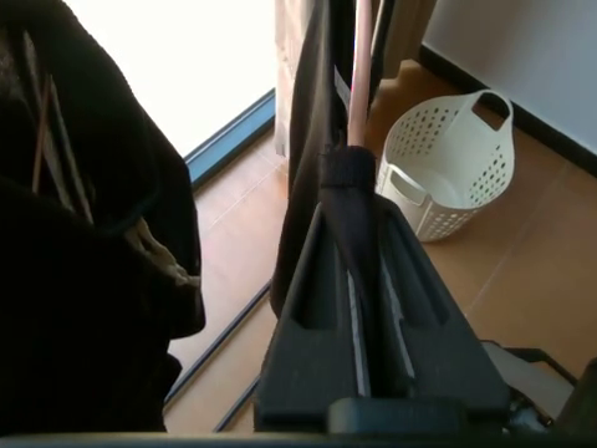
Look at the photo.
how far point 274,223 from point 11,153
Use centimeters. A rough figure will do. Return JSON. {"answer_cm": 106}
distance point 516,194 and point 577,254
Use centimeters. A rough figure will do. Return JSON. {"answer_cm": 29}
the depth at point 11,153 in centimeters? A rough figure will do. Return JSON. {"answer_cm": 33}
